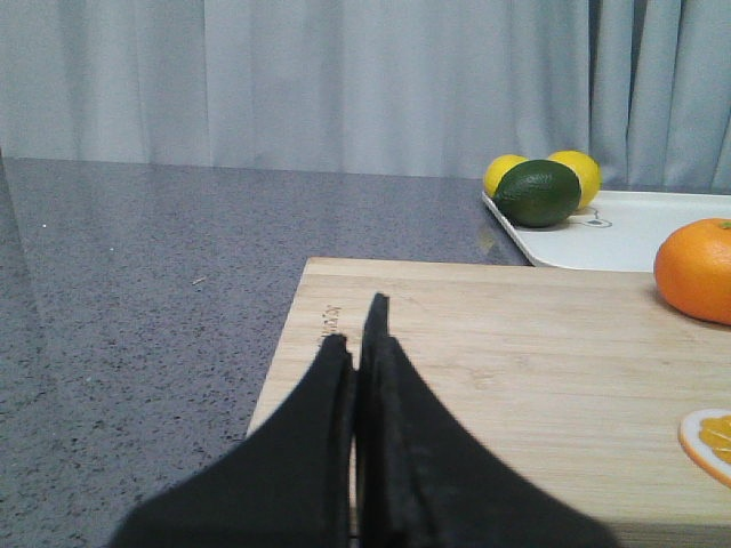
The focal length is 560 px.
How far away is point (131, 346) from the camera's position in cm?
32.3

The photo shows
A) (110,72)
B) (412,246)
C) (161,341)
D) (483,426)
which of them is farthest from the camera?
(110,72)

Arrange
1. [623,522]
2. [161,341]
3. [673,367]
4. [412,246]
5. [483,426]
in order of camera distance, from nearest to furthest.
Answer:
[623,522] < [483,426] < [673,367] < [161,341] < [412,246]

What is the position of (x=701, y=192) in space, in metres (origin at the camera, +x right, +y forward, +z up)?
(0.454, 0.765, 0.076)

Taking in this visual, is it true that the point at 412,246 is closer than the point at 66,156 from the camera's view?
Yes

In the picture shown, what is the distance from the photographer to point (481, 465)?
0.073 meters

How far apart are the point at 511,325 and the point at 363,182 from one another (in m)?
0.444

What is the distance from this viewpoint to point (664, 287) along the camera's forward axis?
14.09 inches

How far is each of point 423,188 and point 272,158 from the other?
8.61 inches

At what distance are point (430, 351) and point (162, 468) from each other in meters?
0.139

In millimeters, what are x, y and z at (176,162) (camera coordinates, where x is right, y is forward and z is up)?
(-265, 784, 120)

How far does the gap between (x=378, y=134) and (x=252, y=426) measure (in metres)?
0.587

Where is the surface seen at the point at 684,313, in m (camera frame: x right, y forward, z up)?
(0.201, 0.357, -0.041)

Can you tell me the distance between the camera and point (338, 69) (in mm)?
737

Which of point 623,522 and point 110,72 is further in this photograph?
point 110,72

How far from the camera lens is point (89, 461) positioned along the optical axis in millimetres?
235

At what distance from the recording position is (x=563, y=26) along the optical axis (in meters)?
0.711

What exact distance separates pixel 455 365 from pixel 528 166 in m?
0.322

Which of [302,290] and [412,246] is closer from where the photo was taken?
[302,290]

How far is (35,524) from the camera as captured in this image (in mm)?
203

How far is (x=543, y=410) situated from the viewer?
25.3 cm

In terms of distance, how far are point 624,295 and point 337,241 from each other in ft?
0.798

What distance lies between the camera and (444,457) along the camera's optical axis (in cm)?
7.4
